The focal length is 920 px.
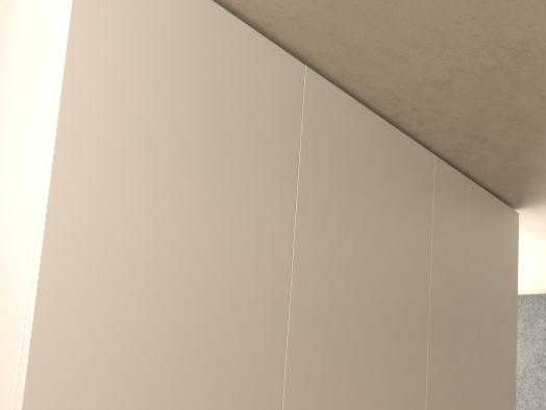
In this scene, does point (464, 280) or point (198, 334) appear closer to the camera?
point (198, 334)

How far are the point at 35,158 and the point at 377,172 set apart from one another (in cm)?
126

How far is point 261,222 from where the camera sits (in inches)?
91.2

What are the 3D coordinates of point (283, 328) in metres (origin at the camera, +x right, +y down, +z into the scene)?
(0.03, 0.31, 2.35)

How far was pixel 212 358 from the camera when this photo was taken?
2.11m

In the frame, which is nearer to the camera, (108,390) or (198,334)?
(108,390)

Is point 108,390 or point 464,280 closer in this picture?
point 108,390

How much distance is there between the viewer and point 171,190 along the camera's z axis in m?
2.06

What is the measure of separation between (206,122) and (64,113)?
0.43 metres

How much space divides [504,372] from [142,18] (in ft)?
7.06

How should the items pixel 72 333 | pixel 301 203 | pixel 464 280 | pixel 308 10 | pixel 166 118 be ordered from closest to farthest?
pixel 72 333 < pixel 166 118 < pixel 308 10 < pixel 301 203 < pixel 464 280

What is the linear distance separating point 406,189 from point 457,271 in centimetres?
45

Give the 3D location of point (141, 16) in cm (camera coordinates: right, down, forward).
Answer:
(-28, -40, 205)

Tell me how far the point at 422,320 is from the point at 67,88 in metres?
1.55

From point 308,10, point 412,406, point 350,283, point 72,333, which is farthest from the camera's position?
point 412,406

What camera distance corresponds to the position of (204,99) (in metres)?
2.19

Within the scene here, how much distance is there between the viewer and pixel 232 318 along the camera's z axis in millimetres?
2189

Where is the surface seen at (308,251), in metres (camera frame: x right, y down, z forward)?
(0.10, 0.13, 2.48)

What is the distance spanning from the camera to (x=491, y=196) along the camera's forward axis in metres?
3.55

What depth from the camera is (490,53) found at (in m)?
2.42

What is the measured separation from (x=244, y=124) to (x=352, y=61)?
0.42 meters

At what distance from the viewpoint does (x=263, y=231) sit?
2321 millimetres

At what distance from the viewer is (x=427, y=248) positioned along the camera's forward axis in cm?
306
